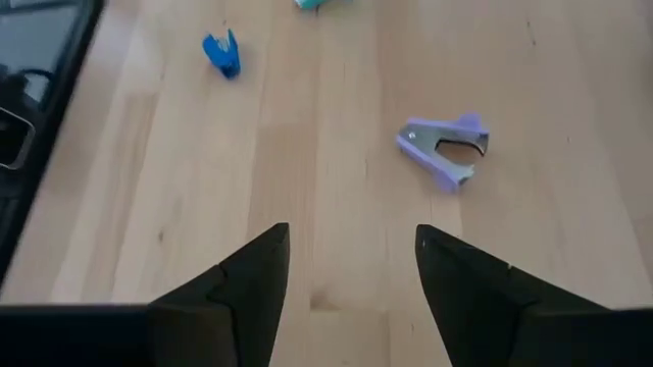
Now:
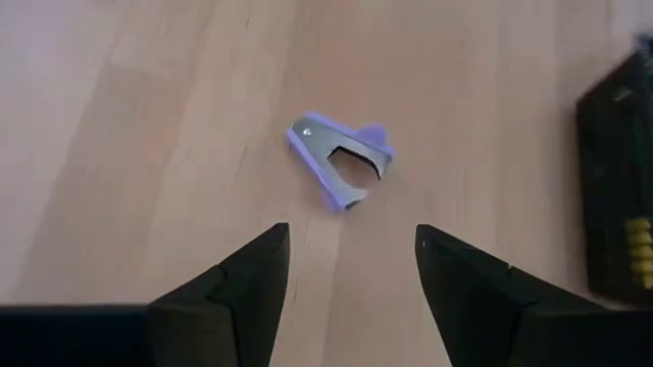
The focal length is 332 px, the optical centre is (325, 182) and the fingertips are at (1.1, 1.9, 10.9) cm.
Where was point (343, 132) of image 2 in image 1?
[441, 126]
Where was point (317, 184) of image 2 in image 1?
[430, 172]
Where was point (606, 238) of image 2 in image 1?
out of view
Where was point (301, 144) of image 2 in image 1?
[410, 144]
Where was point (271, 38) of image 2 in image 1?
[366, 74]
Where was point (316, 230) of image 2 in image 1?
[439, 210]
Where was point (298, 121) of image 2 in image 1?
[402, 128]
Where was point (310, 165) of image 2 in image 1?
[421, 158]
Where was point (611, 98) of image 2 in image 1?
out of view
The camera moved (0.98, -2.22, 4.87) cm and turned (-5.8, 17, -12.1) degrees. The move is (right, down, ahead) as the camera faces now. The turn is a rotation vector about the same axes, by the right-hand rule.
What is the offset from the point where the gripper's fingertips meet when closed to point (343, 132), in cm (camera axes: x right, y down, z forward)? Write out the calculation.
In image 1: (441, 126)
Lens distortion: small
Corrected for the turn = (441, 126) rotated by (5.8, -17, 12.1) degrees = (352, 110)
Shift in y = 110 - 132 = -22 px
Pixels from centre = 110 - 182 = -72 px
Depth = (focal length × move down - pixels from centre × move ahead) / shift = (332 × (-2.22) - (-72) × 4.87) / (-22) = (-737.04 - (-350.64)) / (-22) = -386.4 / (-22) = 17.6 cm
Right of the camera = (x - centre x) × depth / focal length = (343 - 325) × 17.6 / 332 = 1.0 cm
Down from the camera = (y - centre y) × depth / focal length = (132 - 182) × 17.6 / 332 = -2.7 cm
From the fingertips = (right, down, depth) - fingertips = (1.0, -2.7, 17.6) - (1.1, 1.9, 10.9) = (-0.1, -4.6, 6.7) cm
Between the fingers? no
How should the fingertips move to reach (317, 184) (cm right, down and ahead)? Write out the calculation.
In image 1: (430, 172)
Lens distortion: small
Corrected for the turn = (430, 172) rotated by (5.8, -17, 12.1) degrees = (332, 151)
Shift in y = 151 - 184 = -33 px
Pixels from centre = 151 - 182 = -31 px
Depth = (focal length × move down - pixels from centre × move ahead) / shift = (332 × (-2.22) - (-31) × 4.87) / (-33) = (-737.04 - (-150.97)) / (-33) = -586.07 / (-33) = 17.8 cm
Right of the camera = (x - centre x) × depth / focal length = (317 - 325) × 17.8 / 332 = -0.4 cm
Down from the camera = (y - centre y) × depth / focal length = (184 - 182) × 17.8 / 332 = 0.1 cm
From the fingertips = (right, down, depth) - fingertips = (-0.4, 0.1, 17.8) - (1.1, 1.9, 10.9) = (-1.5, -1.8, 6.9) cm
Between the fingers? no
